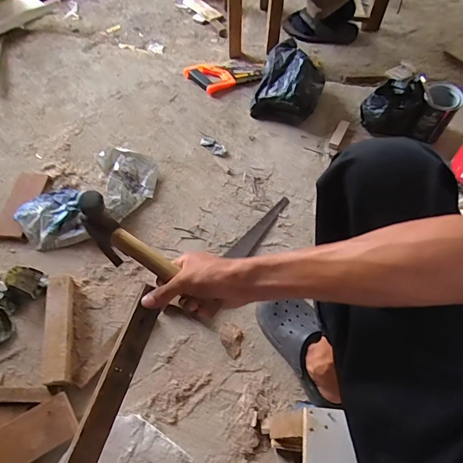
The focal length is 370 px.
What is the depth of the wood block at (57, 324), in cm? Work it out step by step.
Edge pixels: (59, 275), (56, 387)
Actual size: about 23.9 cm
Size in pixels = sqrt((59 - 56)^2 + (387 - 275)^2) = 112 px
Distance = focal length * actual size / size in pixels = 370 * 23.9 / 112 = 79.0 cm
